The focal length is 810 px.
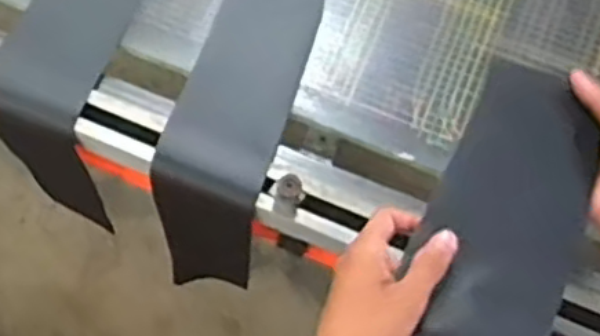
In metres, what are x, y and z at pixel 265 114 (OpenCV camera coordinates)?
(-0.038, -0.057, 0.870)

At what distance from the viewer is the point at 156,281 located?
5.010 ft

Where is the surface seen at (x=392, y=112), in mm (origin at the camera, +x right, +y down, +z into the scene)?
(99, -61, 903)

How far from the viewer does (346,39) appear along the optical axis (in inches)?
36.13

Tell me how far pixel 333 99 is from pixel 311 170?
0.090m

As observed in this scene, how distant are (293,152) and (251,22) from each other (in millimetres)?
156

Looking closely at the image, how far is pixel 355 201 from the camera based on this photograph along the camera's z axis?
841 millimetres

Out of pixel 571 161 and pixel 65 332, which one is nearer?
pixel 571 161

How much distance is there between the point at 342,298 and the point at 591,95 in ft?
0.938

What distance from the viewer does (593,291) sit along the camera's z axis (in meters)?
0.852

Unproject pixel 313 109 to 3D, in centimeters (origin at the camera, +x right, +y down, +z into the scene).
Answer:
(1.4, -6.4, 89.4)

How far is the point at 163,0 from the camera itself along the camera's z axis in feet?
2.942

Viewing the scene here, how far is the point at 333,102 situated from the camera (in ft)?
2.939

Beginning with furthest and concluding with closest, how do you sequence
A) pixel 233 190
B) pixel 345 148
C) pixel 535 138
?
1. pixel 345 148
2. pixel 233 190
3. pixel 535 138

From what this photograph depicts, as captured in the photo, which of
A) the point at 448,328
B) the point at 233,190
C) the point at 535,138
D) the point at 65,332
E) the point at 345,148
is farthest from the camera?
the point at 65,332

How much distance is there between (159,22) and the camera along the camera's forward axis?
2.910ft

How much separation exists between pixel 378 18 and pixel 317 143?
6.19 inches

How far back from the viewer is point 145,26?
88.5cm

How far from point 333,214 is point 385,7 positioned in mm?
263

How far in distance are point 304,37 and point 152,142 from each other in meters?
0.217

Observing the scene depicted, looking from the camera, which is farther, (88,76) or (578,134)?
(88,76)

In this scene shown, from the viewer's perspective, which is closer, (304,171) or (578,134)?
(578,134)

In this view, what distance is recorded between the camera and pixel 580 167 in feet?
2.259
